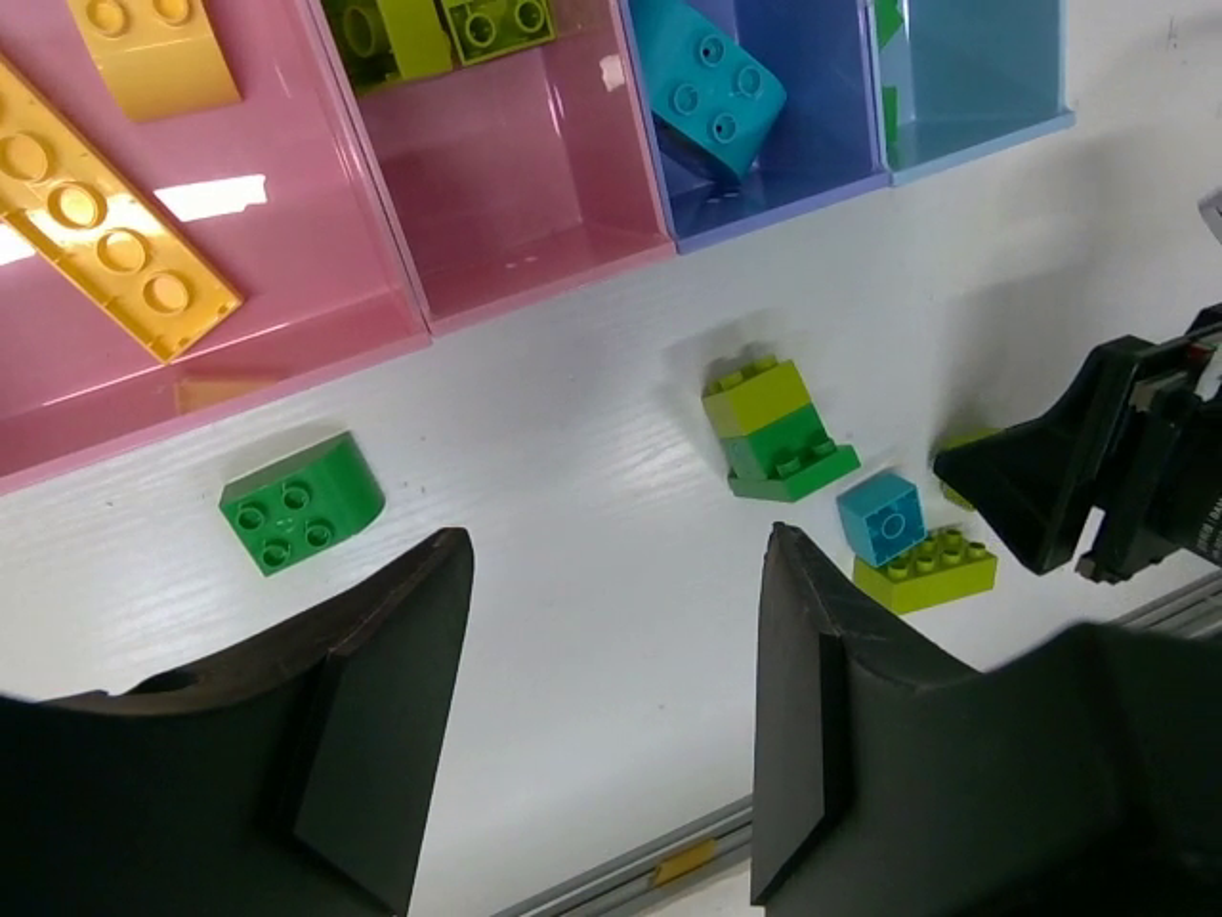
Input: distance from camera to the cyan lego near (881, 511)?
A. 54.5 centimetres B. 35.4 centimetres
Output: B
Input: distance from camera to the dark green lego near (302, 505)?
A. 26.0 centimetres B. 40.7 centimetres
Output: A
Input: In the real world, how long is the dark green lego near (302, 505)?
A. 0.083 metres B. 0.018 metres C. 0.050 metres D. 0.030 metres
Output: C
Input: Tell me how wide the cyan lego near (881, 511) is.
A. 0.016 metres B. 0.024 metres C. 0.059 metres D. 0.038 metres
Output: D
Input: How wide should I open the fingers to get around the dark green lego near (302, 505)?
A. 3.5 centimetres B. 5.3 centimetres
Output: A
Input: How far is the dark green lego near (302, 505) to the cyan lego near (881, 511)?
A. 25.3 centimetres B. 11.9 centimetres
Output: A
